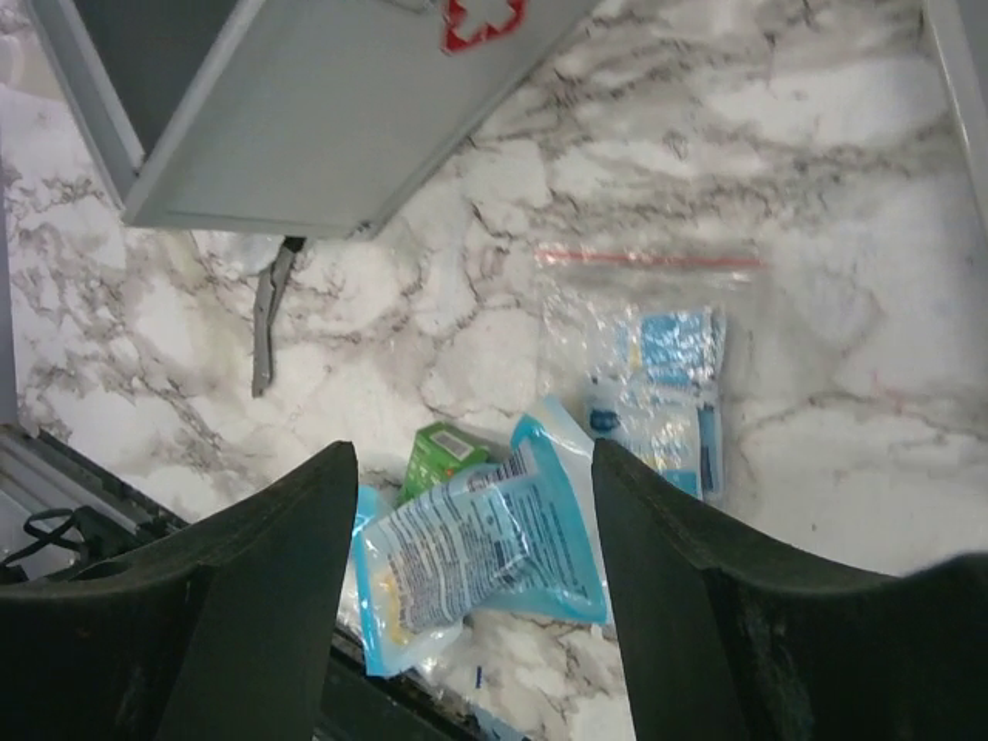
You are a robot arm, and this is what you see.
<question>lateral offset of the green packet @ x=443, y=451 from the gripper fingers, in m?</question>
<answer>0.018 m left.</answer>
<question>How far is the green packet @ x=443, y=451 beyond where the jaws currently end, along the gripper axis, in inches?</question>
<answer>2.6 in.</answer>
